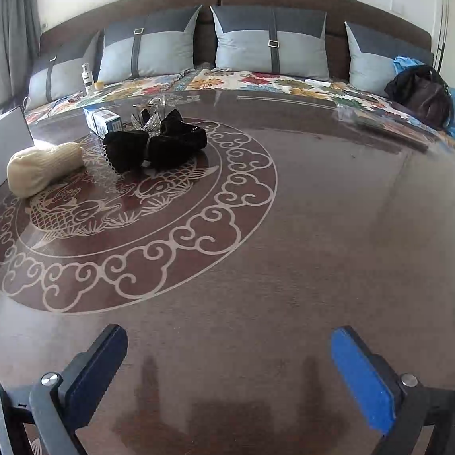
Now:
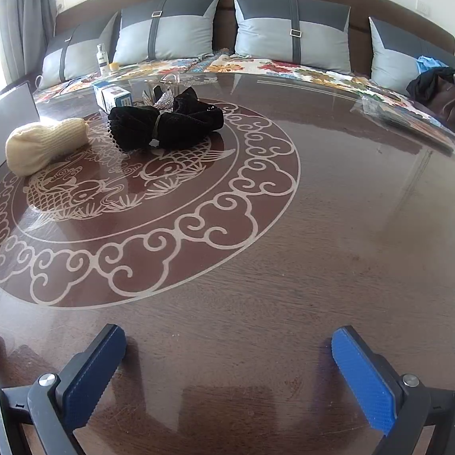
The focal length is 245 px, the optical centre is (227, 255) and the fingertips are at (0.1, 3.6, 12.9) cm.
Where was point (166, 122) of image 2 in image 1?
[155, 145]
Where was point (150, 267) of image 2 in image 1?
[151, 273]
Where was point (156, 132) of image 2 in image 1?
[147, 154]
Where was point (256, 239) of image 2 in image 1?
[240, 244]
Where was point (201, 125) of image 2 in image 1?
[187, 146]
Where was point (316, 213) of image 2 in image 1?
[293, 218]
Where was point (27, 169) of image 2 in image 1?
[28, 191]
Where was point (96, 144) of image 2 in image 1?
[91, 166]
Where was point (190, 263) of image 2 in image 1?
[185, 268]
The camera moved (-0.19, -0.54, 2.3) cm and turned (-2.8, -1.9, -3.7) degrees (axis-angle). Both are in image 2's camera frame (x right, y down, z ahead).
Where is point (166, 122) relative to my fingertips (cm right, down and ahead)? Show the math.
Same point in image 1: (155, 145)
Lens distortion: too large to triangulate
Depth ≈ 18.7 cm
Right of the camera ≈ -5.3 cm
Down from the camera ≈ -11.7 cm
From the fingertips = (right, down, depth) - fingertips = (-5.3, -11.7, 18.7) - (0.1, 3.6, 12.9) = (-5.4, -15.3, 5.8) cm
Would closing now pinch that exact spot? no
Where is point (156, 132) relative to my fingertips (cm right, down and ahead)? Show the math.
Same point in image 1: (147, 154)
Lens distortion: too large to triangulate
Depth ≈ 19.0 cm
Right of the camera ≈ -6.2 cm
Down from the camera ≈ -10.9 cm
From the fingertips = (right, down, depth) - fingertips = (-6.2, -10.9, 19.0) - (0.1, 3.6, 12.9) = (-6.3, -14.5, 6.1) cm
Would closing now pinch that exact spot? no
